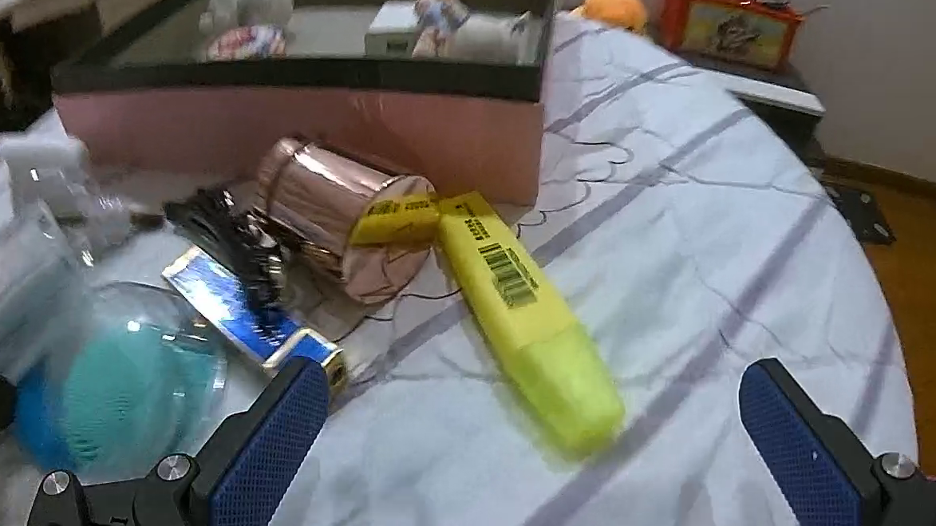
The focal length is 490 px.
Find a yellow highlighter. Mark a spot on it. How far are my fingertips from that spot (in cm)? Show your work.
Where the fingertips would meet: at (534, 359), depth: about 12.9 cm
Yellow highlighter: at (546, 352), depth: about 12.8 cm
Forward = object depth - fingertip depth = 12.8 - 12.9 = -0.1 cm
Right of the fingertips: about 0.3 cm
Down from the fingertips: about -0.2 cm
Total distance = sqrt(forward^2 + right^2 + down^2) = sqrt((-0.1)^2 + 0.3^2 + (-0.2)^2) = 0.4 cm
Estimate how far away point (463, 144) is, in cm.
17.5
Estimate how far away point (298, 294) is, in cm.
14.9
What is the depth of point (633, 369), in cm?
13.9
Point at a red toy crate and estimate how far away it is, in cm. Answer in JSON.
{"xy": [741, 31], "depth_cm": 102.0}
